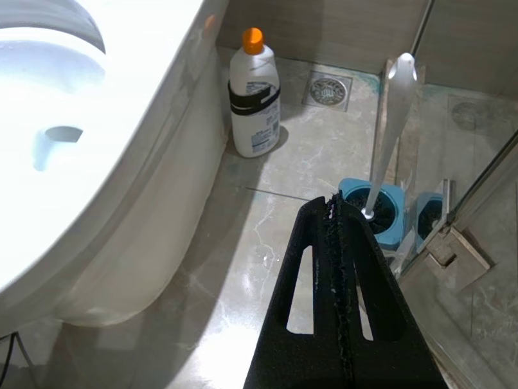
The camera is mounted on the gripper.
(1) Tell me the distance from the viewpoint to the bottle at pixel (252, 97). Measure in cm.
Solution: 66.0
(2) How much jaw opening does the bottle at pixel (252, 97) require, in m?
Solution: 0.086
